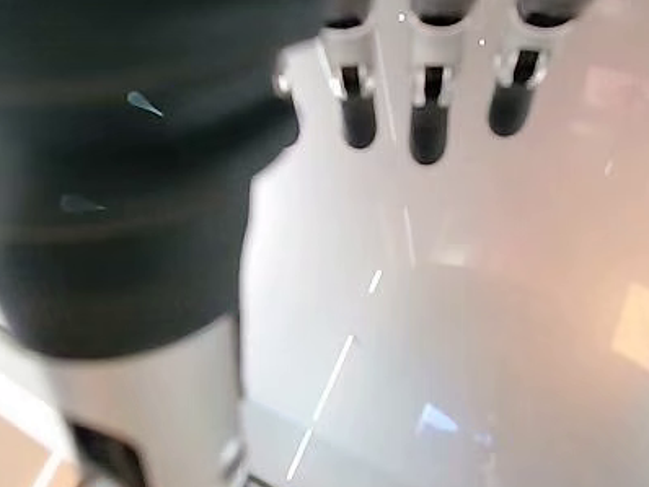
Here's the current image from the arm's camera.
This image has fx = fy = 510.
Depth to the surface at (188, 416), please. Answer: About 3.3 in.
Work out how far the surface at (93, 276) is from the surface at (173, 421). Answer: About 1.2 in.
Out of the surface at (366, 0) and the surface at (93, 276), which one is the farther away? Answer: The surface at (366, 0).
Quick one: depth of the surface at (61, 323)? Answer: About 2.8 in.
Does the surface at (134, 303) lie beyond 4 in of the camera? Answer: No.
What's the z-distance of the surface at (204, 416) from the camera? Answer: About 3.4 in.
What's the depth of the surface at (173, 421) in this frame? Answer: About 3.3 in.
